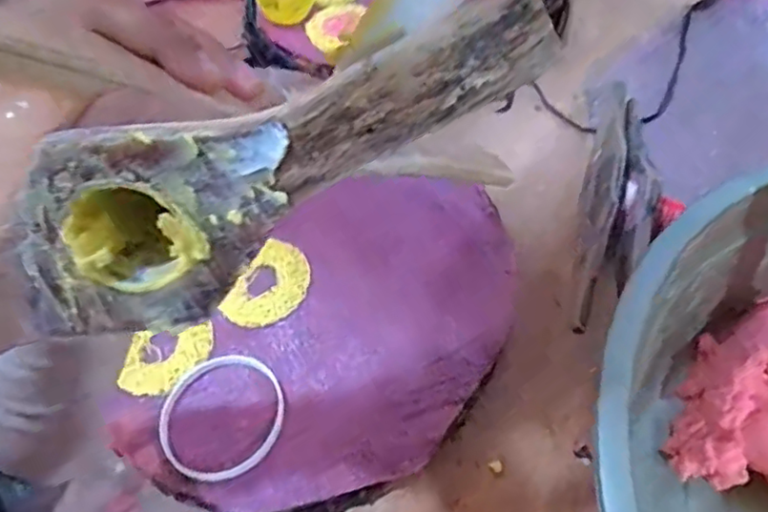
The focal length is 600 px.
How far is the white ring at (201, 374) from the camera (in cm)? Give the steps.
Opposite edges: (220, 356), (220, 482)
Actual size: about 9.5 cm
Size in pixels = 482 - 356 = 126 px
Depth = focal length * actual size / size in pixels = 600 * 9.5 / 126 = 45.2 cm
